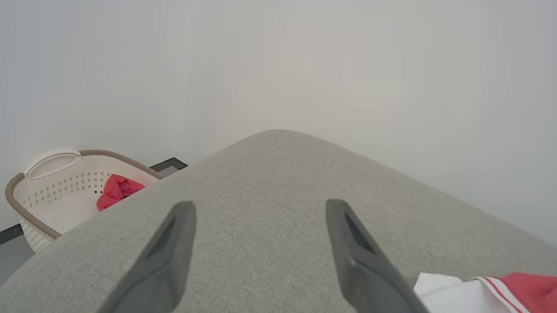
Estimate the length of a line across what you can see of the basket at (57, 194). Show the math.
Real span ≈ 24.7 cm
Edges: (19, 217), (122, 155)
Span in the image = √((122 − 19)² + (217 − 155)²) = 120 px
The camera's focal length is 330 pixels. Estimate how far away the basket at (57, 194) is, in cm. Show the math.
Depth = focal length × real span ÷ span in the image = 330 × 24.7 ÷ 120 = 67.9 cm
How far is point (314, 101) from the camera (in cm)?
70.3
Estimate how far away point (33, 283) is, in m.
0.254
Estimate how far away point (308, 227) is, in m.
0.321
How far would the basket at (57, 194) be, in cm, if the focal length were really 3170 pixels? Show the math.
Depth = focal length × real span ÷ span in the image = 3170 × 24.7 ÷ 120 = 652.5 cm
